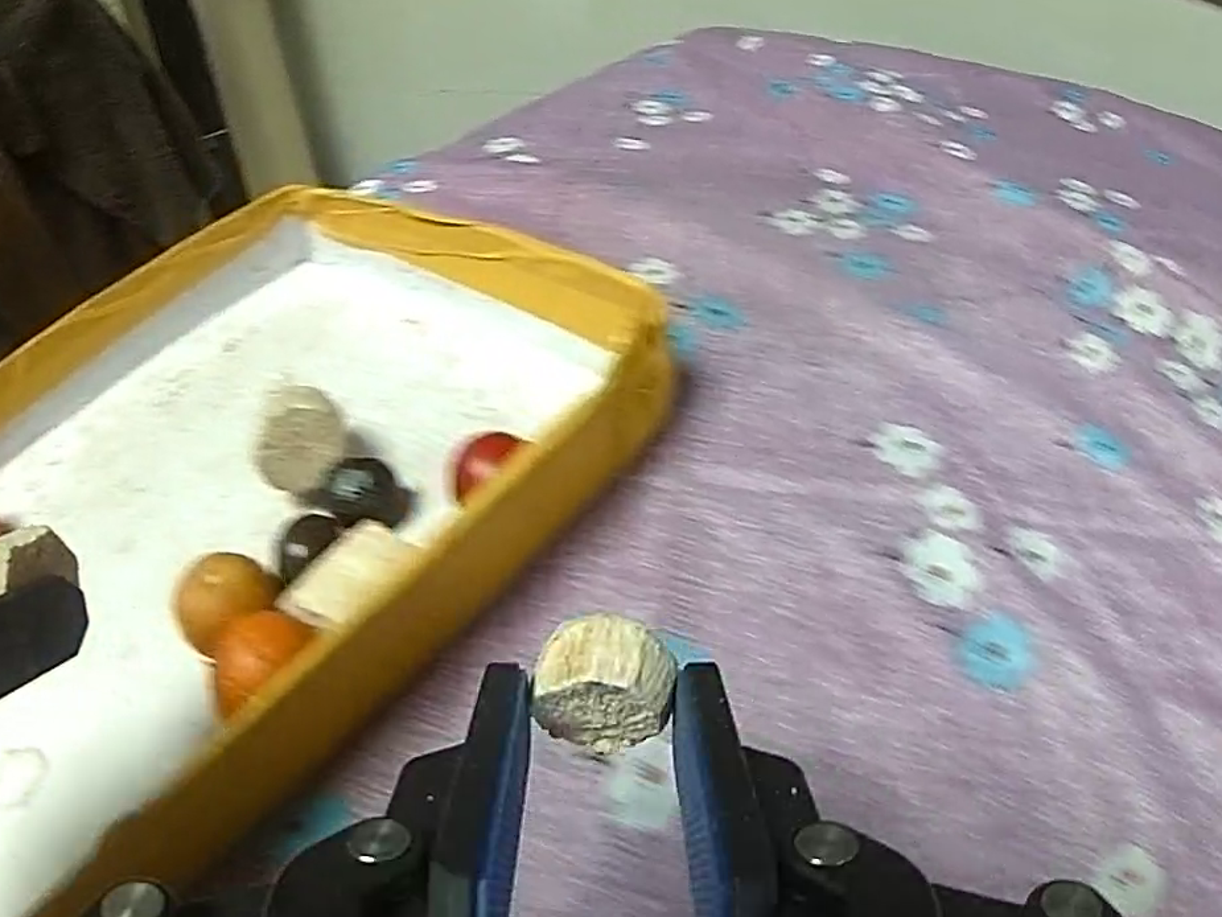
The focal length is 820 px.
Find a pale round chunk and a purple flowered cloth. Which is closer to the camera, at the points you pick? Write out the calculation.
Pale round chunk: pixel (605, 682), depth: about 11.7 cm
Purple flowered cloth: pixel (1200, 673), depth: about 16.9 cm
Depths: 11.7 < 16.9
Closer to the camera: pale round chunk
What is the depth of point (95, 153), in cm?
79.8
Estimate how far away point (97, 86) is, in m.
0.764
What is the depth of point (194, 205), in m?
0.928
